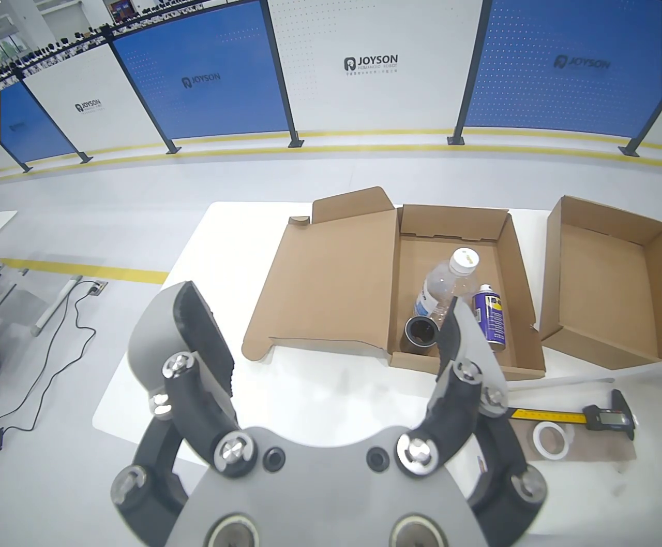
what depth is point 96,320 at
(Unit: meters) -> About 1.517 meters.
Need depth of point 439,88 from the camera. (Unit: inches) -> It's about 73.7 inches away.
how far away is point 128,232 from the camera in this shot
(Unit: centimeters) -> About 198.5 centimeters.
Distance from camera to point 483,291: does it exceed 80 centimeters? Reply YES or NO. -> NO
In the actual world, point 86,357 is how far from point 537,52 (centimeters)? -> ~353.2 centimeters
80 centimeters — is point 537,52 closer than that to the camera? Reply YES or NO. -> NO
